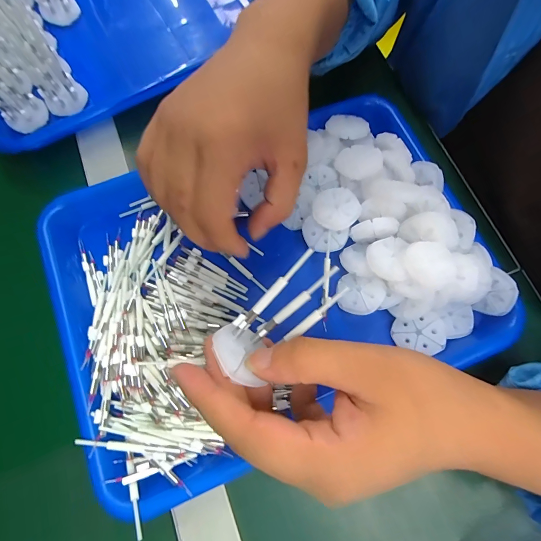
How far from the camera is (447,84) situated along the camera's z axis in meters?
0.285

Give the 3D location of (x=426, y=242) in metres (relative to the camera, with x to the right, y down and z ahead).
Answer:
(0.116, -0.021, 0.237)

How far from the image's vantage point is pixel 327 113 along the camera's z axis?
0.297 m

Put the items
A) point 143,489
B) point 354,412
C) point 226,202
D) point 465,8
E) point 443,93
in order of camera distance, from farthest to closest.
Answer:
point 443,93, point 465,8, point 143,489, point 226,202, point 354,412

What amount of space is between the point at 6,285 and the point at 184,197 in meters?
0.781

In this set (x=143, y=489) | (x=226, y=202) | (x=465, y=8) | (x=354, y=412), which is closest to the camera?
(x=354, y=412)

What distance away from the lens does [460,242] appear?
0.818 ft

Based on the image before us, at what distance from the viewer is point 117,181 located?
273mm

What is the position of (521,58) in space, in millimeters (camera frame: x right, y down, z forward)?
(177, -149, 224)

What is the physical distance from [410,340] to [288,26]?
0.784 ft

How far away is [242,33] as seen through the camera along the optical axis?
0.215 metres

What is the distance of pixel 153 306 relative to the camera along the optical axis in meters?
0.252

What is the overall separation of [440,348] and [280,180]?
0.173 m

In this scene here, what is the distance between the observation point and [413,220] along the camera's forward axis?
0.254 m

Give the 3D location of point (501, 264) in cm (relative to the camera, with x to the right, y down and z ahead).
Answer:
(20.9, -0.5, 28.8)

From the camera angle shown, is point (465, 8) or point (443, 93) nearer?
point (465, 8)

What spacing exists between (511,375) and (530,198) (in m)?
0.136

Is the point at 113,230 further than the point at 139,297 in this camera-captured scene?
Yes

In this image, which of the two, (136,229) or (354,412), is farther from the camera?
(136,229)

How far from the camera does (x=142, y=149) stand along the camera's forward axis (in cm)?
21.6

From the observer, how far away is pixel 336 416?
0.148 metres

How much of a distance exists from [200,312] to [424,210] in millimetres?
195

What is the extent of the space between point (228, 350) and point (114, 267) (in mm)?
156
